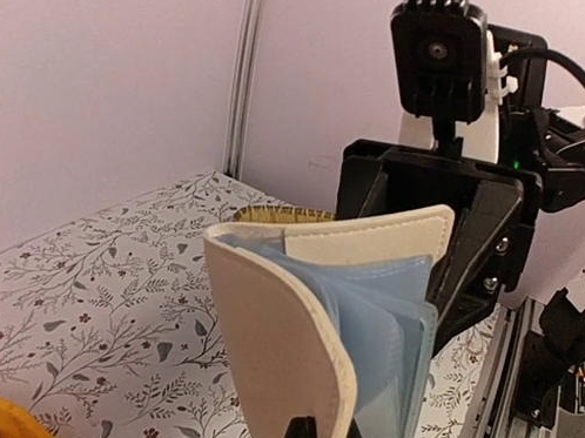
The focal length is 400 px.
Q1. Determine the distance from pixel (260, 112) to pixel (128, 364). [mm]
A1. About 641 mm.

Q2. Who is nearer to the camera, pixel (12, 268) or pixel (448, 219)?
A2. Pixel (448, 219).

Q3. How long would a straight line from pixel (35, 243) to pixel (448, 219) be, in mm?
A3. About 678 mm.

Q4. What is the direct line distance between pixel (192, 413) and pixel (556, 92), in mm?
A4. About 698 mm.

